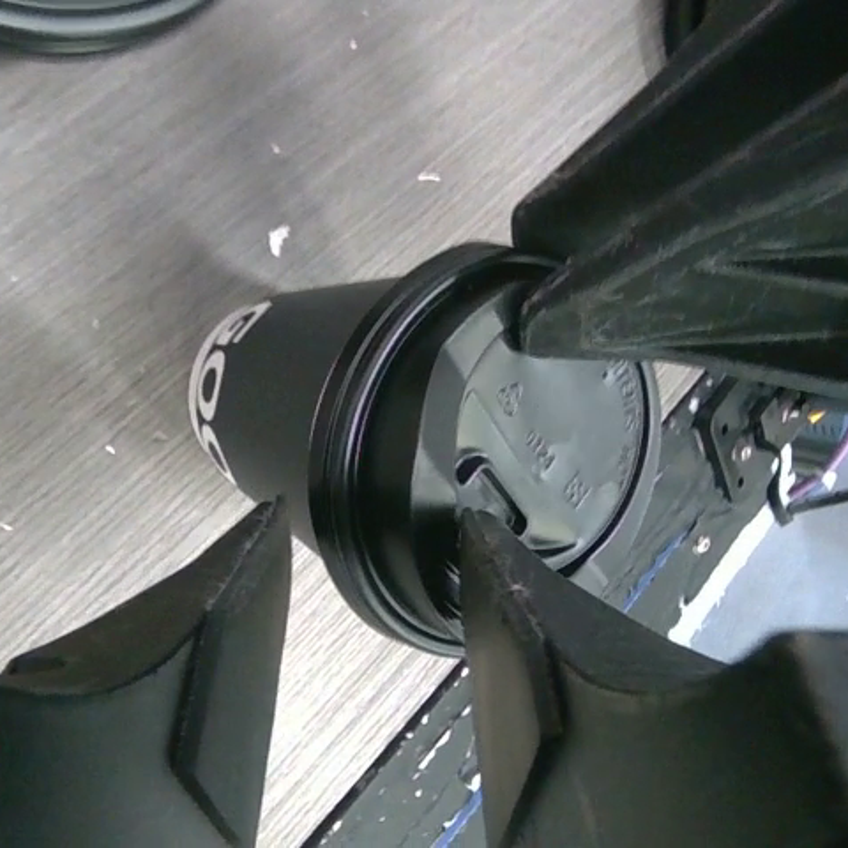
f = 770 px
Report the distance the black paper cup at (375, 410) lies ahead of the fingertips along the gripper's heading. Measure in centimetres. 1.2 centimetres.
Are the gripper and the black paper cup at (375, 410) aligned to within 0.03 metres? Yes.
